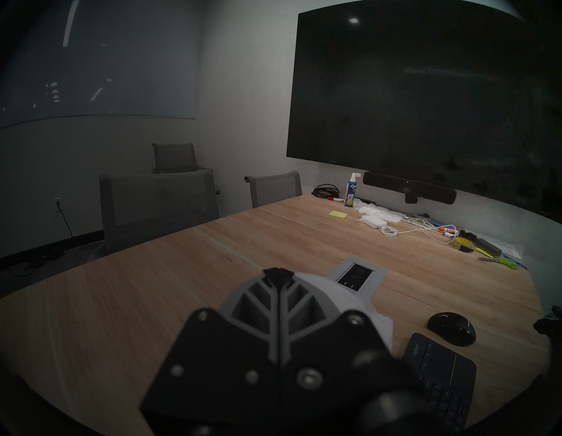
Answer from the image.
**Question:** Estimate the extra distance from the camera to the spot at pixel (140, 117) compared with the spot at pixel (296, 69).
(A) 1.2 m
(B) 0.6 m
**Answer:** B

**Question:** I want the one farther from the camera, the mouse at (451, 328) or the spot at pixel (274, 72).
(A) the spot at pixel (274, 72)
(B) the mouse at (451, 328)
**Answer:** A

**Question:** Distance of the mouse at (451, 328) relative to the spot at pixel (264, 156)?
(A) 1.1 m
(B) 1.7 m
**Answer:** B

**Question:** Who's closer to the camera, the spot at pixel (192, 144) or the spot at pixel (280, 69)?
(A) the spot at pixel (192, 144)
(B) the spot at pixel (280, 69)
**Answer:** B

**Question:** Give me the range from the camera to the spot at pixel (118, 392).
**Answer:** 0.2 m.

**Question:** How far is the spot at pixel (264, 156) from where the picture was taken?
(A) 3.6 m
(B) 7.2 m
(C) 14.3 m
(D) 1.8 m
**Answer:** D

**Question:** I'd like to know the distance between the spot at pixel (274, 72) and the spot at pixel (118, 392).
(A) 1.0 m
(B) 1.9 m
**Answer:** B

